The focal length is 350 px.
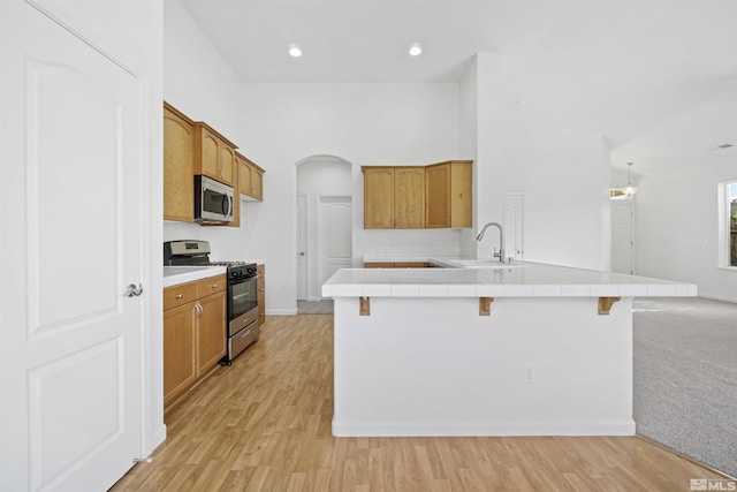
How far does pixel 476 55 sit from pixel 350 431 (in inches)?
179

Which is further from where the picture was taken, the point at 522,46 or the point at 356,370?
the point at 522,46

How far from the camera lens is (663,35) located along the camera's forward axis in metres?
3.92

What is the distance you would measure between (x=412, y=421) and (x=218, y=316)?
1920 mm

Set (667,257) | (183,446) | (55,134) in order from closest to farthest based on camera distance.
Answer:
(55,134) < (183,446) < (667,257)

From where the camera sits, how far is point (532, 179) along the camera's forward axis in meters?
6.80

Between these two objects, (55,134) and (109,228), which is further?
(109,228)

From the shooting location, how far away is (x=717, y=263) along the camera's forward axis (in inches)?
269

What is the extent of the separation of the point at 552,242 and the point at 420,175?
3374 mm

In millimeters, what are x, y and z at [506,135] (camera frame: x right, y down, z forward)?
(2639, -2120, 6781)

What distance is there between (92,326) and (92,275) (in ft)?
0.72

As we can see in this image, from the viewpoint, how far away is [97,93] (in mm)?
1565

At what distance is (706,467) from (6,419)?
2991 millimetres

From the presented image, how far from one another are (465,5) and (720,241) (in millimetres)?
7012

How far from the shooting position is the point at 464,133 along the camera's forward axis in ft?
16.7

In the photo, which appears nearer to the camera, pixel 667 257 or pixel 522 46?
pixel 522 46

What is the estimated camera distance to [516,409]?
205 centimetres

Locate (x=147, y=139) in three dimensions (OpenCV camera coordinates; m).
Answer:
(-1.18, -0.57, 1.89)

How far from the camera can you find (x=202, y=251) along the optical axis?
3666mm

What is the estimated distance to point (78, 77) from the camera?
1.47 meters

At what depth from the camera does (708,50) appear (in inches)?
163

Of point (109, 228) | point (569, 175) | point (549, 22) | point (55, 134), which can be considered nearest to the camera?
point (55, 134)

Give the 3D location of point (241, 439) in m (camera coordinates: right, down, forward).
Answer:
(-0.73, 1.12, 2.04)
